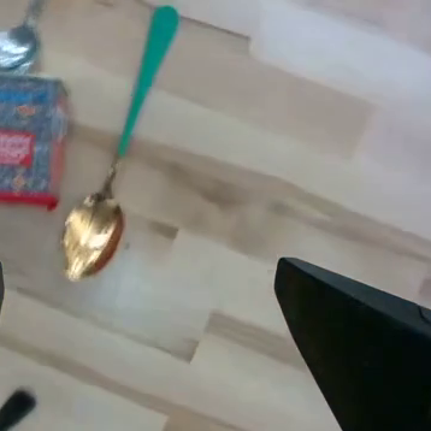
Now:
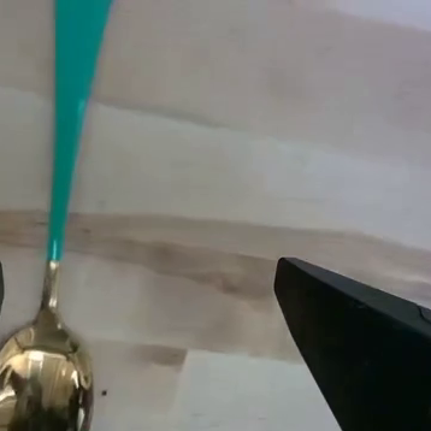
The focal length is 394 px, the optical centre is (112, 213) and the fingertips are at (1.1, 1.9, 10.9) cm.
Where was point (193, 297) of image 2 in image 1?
[186, 197]
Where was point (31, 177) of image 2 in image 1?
[117, 115]
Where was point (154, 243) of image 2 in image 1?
[171, 162]
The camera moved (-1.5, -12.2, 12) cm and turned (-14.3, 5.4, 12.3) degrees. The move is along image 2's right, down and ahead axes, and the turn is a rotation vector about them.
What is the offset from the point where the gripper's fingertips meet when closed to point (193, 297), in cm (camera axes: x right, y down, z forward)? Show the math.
Match in image 1: (186, 197)
Lens distortion: small
With the camera's turn undone = (186, 197) rotated by (14.3, -5.4, -12.3) degrees = (135, 85)
Disparity in y = 85 - 297 = -212 px
Pixels from centre = 85 - 213 = -128 px
Depth = (focal length * move down - pixels from centre * move ahead) / disparity = (394 * (-12.2) - (-128) * 12) / (-212) = (-4806.8 - (-1536)) / (-212) = -3270.8 / (-212) = 15.4 cm
Right of the camera = (x - centre x) * depth / focal length = (193 - 112) * 15.4 / 394 = 3.2 cm
Down from the camera = (y - centre y) * depth / focal length = (297 - 213) * 15.4 / 394 = 3.3 cm
From the fingertips = (right, down, depth) - fingertips = (3.2, 3.3, 15.4) - (1.1, 1.9, 10.9) = (2.1, 1.4, 4.5) cm
Between the fingers? no
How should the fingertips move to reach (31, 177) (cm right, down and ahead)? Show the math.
Match in image 1: (117, 115)
Lens distortion: small
With the camera's turn undone = (117, 115) rotated by (14.3, -5.4, -12.3) degrees = (44, 6)
Disparity in y = 6 - 177 = -171 px
Pixels from centre = 6 - 213 = -207 px
Depth = (focal length * move down - pixels from centre * move ahead) / disparity = (394 * (-12.2) - (-207) * 12) / (-171) = (-4806.8 - (-2484)) / (-171) = -2322.8 / (-171) = 13.6 cm
Right of the camera = (x - centre x) * depth / focal length = (31 - 112) * 13.6 / 394 = -2.8 cm
Down from the camera = (y - centre y) * depth / focal length = (177 - 213) * 13.6 / 394 = -1.2 cm
From the fingertips = (right, down, depth) - fingertips = (-2.8, -1.2, 13.6) - (1.1, 1.9, 10.9) = (-3.9, -3.1, 2.7) cm
Between the fingers? no
